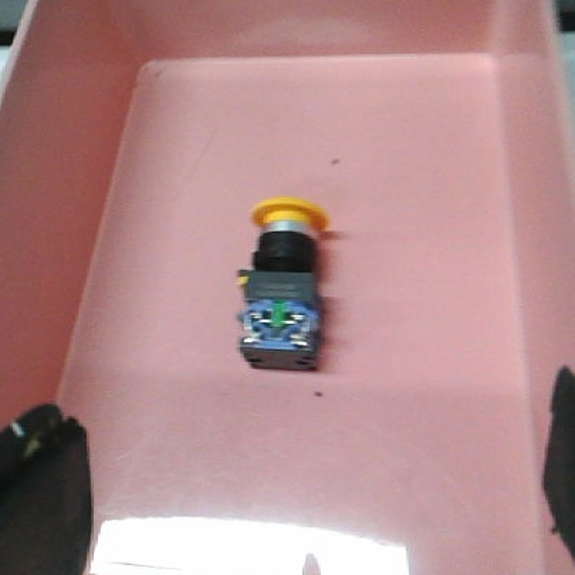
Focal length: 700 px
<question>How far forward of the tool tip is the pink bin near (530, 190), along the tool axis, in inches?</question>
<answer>Around 8.2 inches.</answer>
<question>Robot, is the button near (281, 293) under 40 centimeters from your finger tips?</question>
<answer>Yes.</answer>
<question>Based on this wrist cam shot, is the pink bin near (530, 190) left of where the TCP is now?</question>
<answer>No.</answer>
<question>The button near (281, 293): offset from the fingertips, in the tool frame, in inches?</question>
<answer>Left 0.5 inches, down 2.2 inches and forward 7.7 inches.</answer>
